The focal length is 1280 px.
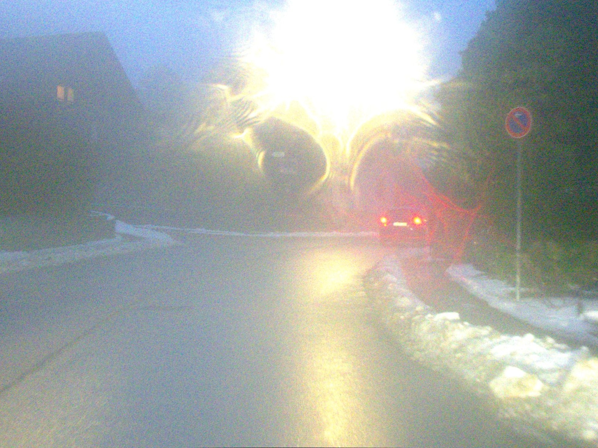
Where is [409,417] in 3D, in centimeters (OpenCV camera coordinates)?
(79, 138, 919)

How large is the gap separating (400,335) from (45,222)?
18.5 m

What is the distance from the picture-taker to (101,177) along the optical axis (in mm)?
35300

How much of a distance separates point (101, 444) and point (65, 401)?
1715mm

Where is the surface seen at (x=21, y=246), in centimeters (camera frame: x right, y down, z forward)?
(-664, 55, 3063)

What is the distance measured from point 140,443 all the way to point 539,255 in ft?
34.3

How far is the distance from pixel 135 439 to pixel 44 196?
23.8m

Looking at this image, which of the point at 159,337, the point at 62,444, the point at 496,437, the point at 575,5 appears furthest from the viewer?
the point at 575,5

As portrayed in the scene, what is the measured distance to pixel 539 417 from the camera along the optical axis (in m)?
8.97

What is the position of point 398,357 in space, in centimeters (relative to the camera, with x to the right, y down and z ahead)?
(97, 130, 1251)

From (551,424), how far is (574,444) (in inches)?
18.5

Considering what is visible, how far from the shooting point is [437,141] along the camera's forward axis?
28.8 meters

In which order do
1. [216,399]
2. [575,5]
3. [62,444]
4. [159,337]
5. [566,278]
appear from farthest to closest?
[575,5]
[566,278]
[159,337]
[216,399]
[62,444]

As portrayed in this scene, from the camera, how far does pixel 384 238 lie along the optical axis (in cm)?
4803

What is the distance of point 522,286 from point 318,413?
1105 centimetres

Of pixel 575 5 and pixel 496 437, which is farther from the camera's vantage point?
pixel 575 5

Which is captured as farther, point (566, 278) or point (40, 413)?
point (566, 278)

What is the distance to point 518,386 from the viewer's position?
9433 millimetres

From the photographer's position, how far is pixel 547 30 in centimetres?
2746

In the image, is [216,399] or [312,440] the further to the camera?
[216,399]

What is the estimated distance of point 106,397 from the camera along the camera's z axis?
970 centimetres

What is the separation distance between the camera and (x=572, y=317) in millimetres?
14807

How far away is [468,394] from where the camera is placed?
1044cm
